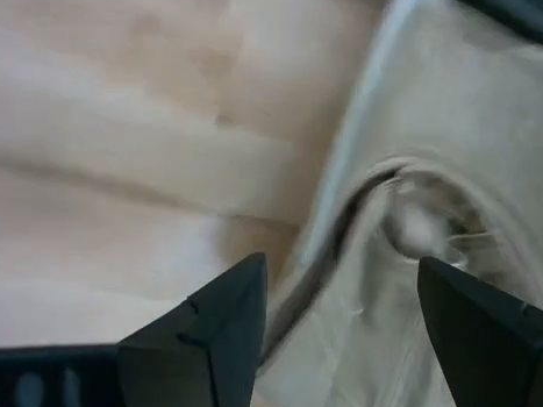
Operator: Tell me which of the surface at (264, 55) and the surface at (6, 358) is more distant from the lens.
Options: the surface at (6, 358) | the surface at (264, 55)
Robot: the surface at (264, 55)
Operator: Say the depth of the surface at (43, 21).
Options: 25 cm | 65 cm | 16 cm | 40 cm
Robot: 16 cm
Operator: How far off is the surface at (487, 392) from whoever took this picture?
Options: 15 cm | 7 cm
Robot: 7 cm
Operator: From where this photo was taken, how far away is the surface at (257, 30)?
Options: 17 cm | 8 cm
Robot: 17 cm
